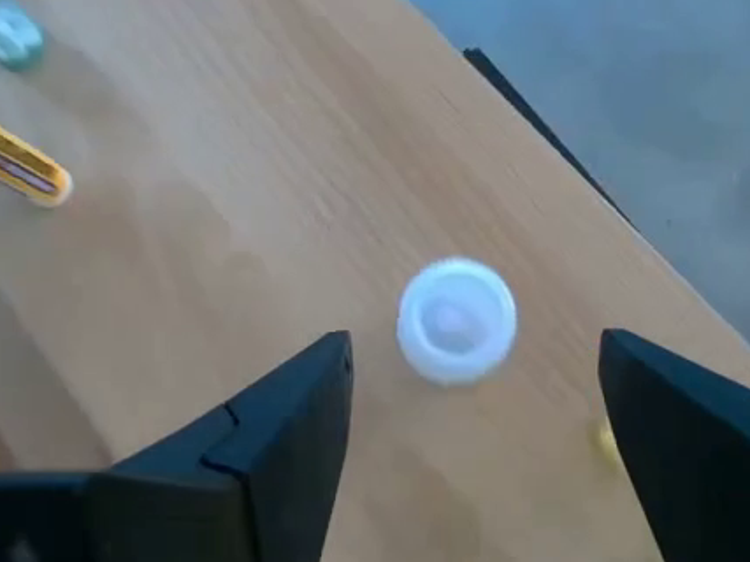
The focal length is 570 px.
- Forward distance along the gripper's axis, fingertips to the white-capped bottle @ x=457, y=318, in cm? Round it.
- 4 centimetres
